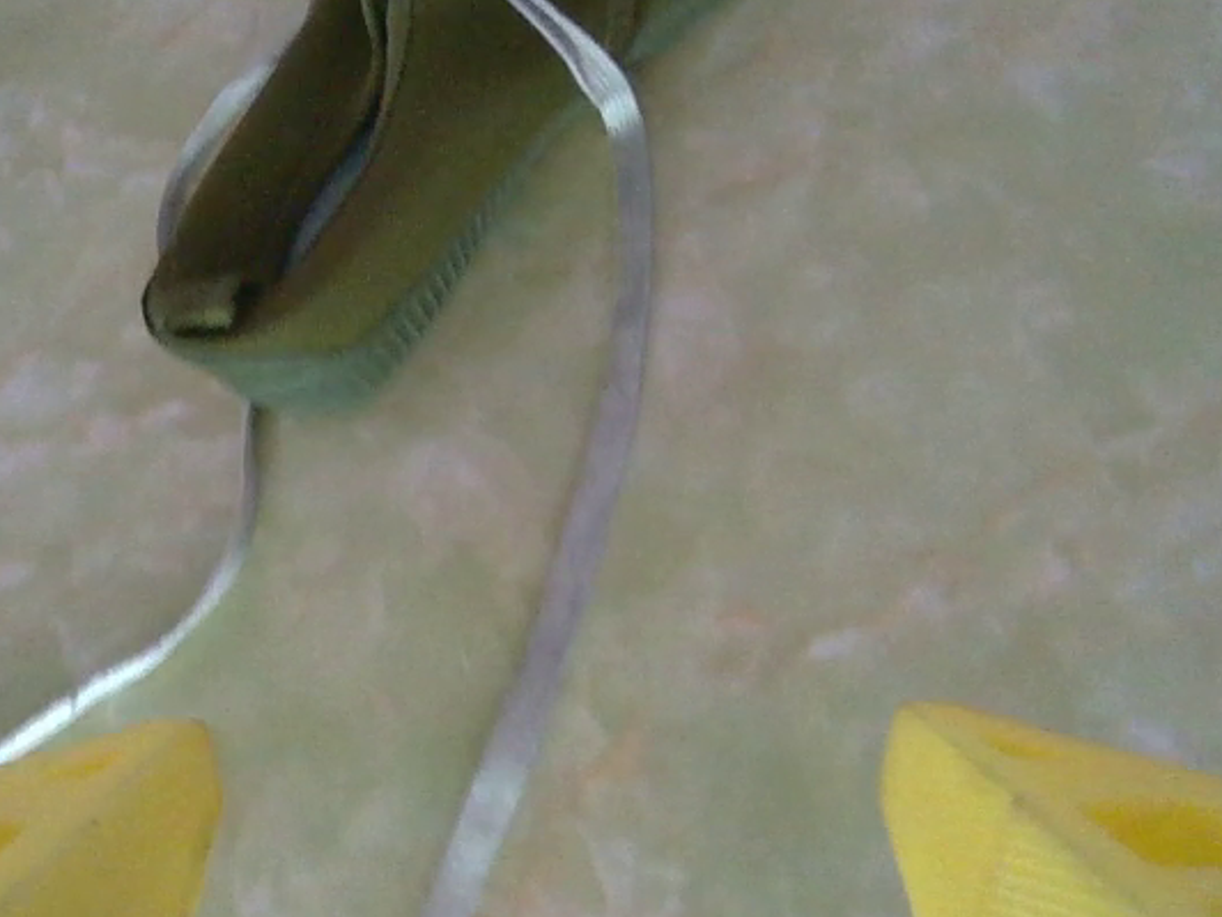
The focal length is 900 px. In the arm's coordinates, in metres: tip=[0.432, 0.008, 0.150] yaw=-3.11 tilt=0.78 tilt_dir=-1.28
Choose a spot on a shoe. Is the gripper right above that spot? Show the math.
Shoe: pixel (435, 104)
Spot straight below the gripper: (685, 715)
Offset right in the image ≈ -0.045 m
Offset up in the image ≈ 0.146 m
Image right, in the arm's axes = (cos(yaw), sin(yaw)) = (cos(-3.11), sin(-3.11)) = (-1.000, -0.032)
Image up, in the arm's axes = (-sin(yaw), cos(yaw)) = (0.032, -1.000)
Move = offset right * image right + offset up * image up = -0.045 * (-1.000, -0.032) + 0.146 * (0.032, -1.000) = (0.050, -0.145) m
Target = tip + move = (0.432, 0.008) + (0.050, -0.145) = (0.482, -0.137) m
Length of the move = sqrt(0.050^2 + (-0.145)^2) = 0.153 m
Lined up (within 0.02 m)? 0.153 >= 0.02, so no
